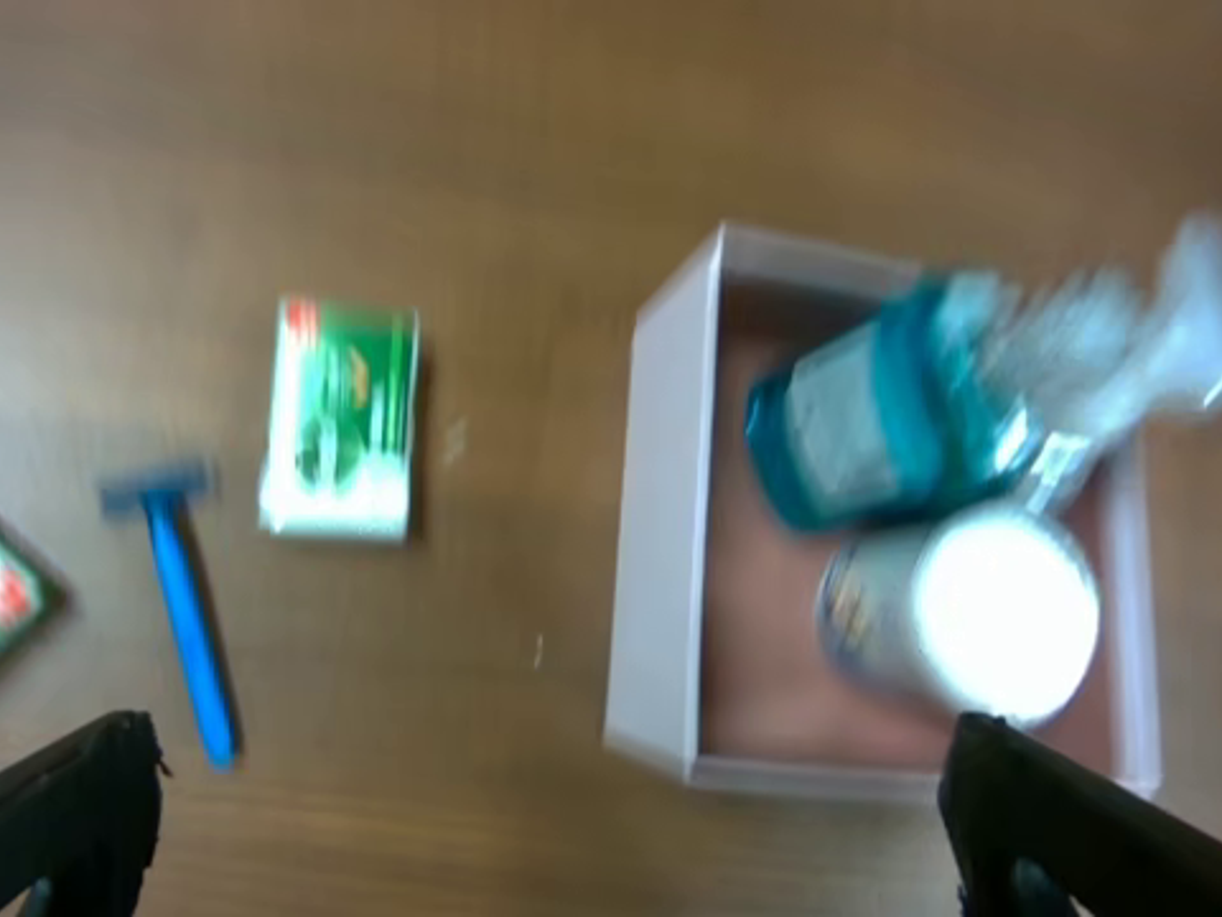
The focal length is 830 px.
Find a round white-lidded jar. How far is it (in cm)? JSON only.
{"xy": [958, 599], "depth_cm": 31.6}
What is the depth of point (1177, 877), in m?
0.060
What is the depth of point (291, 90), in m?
0.381
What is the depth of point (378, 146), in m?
0.385
